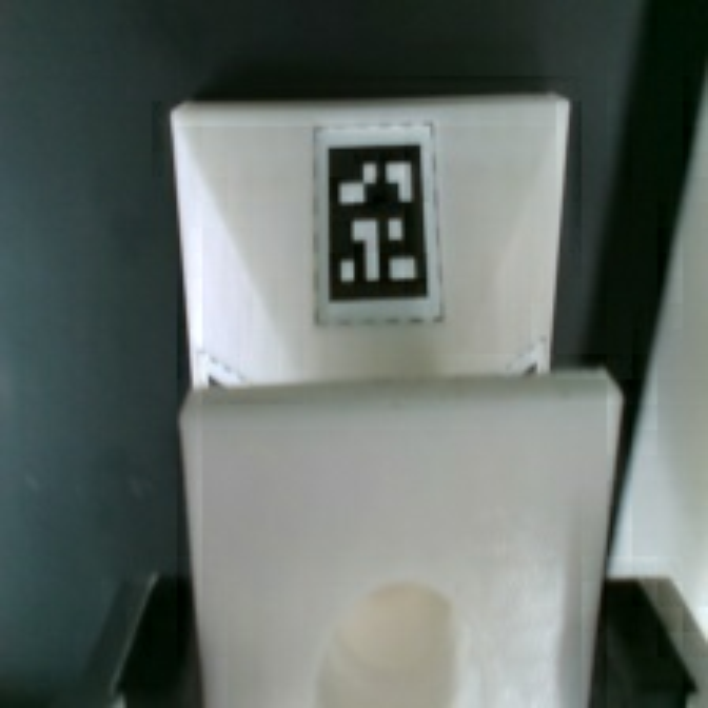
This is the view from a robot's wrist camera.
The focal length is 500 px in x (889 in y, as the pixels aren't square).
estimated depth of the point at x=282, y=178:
0.108 metres
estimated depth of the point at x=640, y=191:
0.123 metres
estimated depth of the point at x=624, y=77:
0.118 metres
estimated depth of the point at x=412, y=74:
0.116 metres
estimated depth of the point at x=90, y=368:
0.128 metres
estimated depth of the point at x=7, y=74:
0.113 metres
